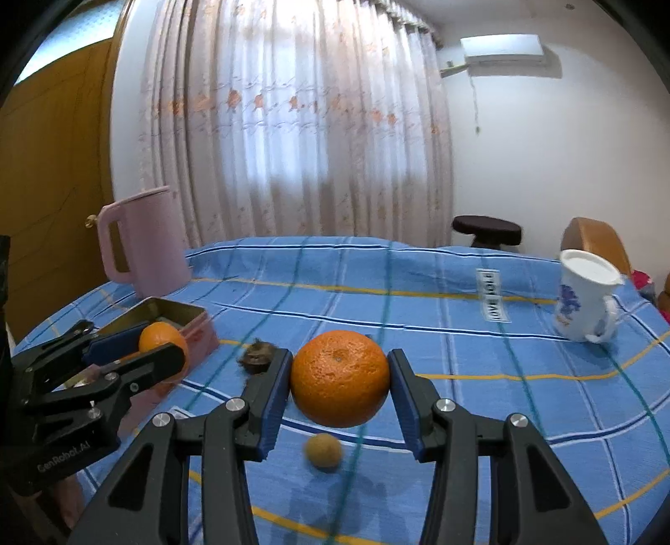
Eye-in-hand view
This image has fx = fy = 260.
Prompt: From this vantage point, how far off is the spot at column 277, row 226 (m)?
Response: The spot at column 277, row 226 lies at roughly 1.312 meters from the camera.

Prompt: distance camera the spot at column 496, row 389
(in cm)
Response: In camera coordinates, the spot at column 496, row 389 has a depth of 18.8 centimeters.

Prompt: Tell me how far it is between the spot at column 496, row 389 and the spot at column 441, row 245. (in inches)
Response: The spot at column 496, row 389 and the spot at column 441, row 245 are 90.8 inches apart.

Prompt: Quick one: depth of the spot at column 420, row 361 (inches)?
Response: In this image, the depth of the spot at column 420, row 361 is roughly 9.5 inches.

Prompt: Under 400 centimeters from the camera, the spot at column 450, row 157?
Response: Yes

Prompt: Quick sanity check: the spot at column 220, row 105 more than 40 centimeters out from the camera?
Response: Yes

